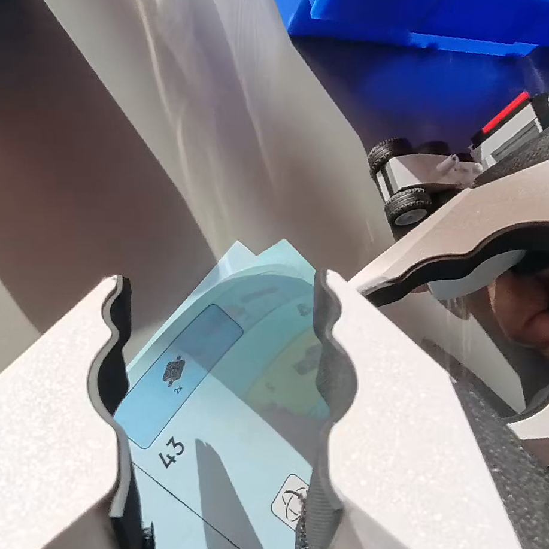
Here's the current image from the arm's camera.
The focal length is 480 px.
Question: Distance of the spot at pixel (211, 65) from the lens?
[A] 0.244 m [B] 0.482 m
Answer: [A] 0.244 m

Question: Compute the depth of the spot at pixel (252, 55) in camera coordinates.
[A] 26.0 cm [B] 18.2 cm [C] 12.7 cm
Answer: [A] 26.0 cm

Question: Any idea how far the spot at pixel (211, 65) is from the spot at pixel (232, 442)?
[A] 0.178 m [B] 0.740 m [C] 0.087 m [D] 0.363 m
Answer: [A] 0.178 m

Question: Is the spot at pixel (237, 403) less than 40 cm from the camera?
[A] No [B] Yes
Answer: [B] Yes

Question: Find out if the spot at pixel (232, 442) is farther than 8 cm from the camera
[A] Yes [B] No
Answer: [A] Yes

